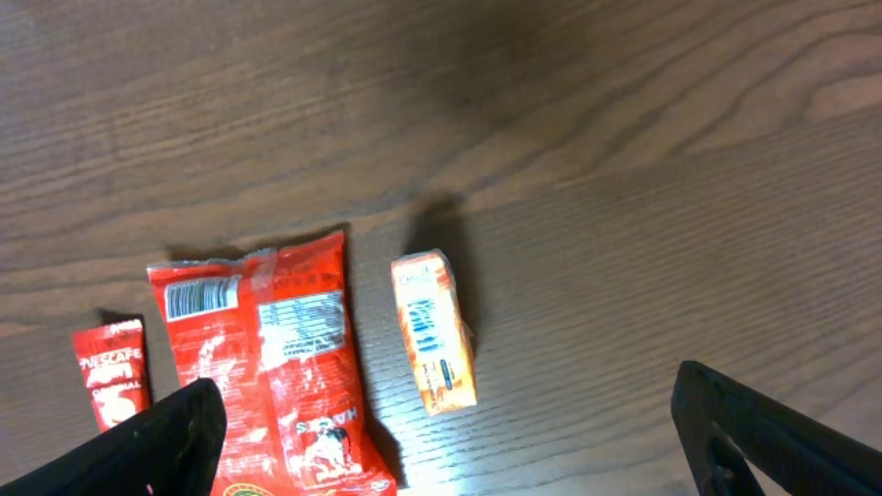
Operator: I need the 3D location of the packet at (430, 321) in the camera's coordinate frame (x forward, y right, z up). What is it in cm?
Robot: [20.8, -0.3, -3.5]
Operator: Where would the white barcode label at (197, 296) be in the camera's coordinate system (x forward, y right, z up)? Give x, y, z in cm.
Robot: [23.5, -12.7, -2.7]
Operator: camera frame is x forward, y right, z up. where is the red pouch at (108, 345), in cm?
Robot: [25.9, -19.2, -5.8]
